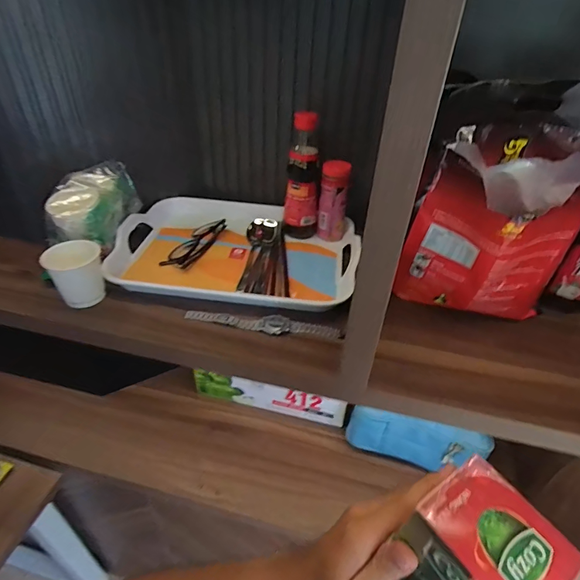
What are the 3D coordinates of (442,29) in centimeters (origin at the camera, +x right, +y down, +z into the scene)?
(9.2, -15.8, 23.7)

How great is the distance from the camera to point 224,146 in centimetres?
65.4

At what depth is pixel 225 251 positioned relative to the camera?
0.616 meters

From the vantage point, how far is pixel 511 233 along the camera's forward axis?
422 millimetres

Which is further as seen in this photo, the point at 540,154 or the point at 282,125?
the point at 282,125

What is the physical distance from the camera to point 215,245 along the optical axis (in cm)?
62.6

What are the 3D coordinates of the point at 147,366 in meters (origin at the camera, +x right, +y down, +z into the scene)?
(-0.336, 0.180, 0.922)

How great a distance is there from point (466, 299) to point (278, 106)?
15.78 inches

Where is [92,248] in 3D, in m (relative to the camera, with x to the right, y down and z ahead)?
(-0.246, -0.052, 0.487)

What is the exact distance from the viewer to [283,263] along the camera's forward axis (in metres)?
0.600

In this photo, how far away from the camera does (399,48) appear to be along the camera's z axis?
247mm

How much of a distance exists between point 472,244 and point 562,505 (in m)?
0.497

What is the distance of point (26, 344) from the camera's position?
2.494ft

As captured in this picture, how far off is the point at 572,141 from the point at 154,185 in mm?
580

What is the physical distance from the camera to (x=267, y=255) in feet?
2.022

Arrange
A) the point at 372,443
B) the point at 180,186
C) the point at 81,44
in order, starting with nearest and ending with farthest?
1. the point at 81,44
2. the point at 180,186
3. the point at 372,443

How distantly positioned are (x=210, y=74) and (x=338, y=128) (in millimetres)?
214

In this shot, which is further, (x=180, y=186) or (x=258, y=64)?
(x=180, y=186)

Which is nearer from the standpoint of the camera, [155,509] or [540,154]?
[540,154]

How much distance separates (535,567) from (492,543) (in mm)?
24

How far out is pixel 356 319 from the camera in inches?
15.04

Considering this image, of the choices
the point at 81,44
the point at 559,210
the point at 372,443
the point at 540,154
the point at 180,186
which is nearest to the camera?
the point at 559,210

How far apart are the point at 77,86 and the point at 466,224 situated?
1.740ft
